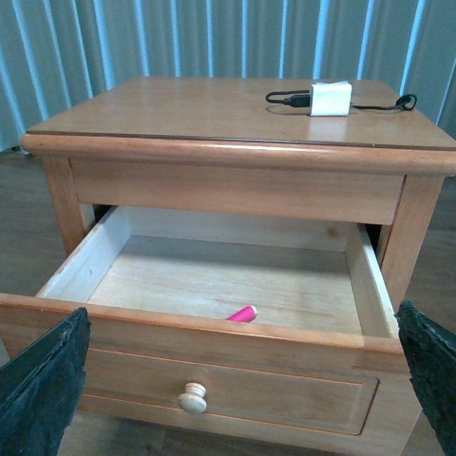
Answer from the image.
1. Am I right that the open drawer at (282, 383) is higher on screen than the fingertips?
no
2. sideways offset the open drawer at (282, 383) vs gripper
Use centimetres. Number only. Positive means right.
5.4
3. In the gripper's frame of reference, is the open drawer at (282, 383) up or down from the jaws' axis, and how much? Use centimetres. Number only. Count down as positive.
19.2
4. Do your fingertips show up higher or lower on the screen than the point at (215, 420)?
higher
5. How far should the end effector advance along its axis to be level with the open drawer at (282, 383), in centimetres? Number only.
13.0
